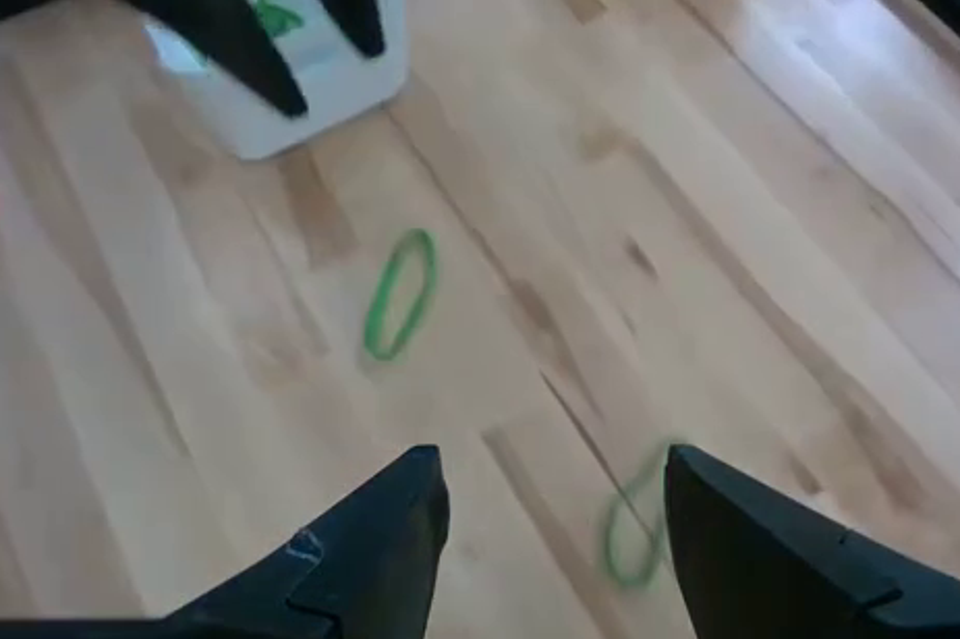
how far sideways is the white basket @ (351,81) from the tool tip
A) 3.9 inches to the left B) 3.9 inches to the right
A) 3.9 inches to the left
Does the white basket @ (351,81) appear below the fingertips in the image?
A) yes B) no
B) no
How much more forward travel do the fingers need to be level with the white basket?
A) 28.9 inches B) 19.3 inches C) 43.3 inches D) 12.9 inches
D) 12.9 inches
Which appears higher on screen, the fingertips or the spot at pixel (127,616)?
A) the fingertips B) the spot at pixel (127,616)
A) the fingertips
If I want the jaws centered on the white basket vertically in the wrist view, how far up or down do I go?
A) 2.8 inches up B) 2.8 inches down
A) 2.8 inches up
